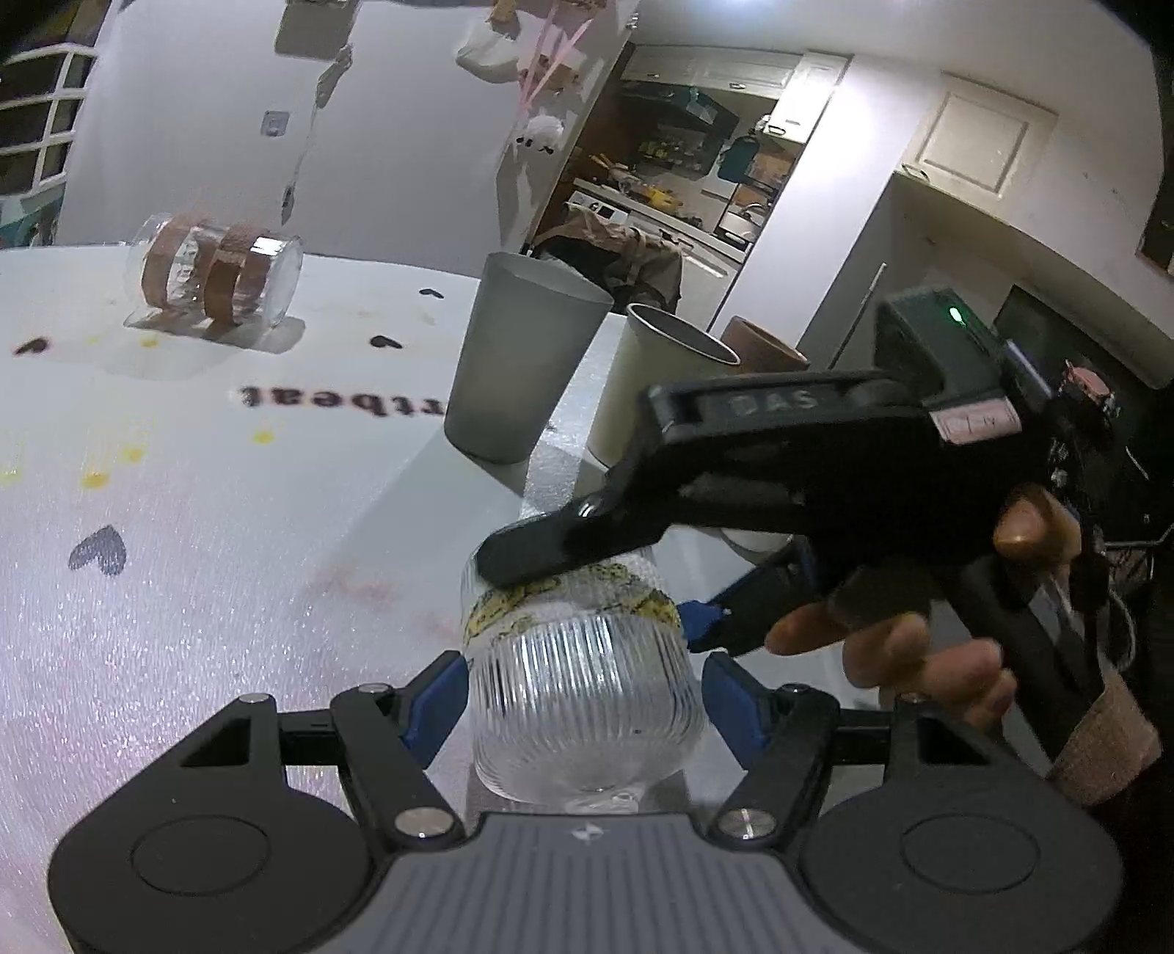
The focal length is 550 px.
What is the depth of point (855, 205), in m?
1.519
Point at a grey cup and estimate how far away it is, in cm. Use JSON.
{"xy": [536, 316], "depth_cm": 26.9}
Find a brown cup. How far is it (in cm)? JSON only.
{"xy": [764, 356], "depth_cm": 38.6}
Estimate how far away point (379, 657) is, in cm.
19.6
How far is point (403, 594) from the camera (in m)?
0.225
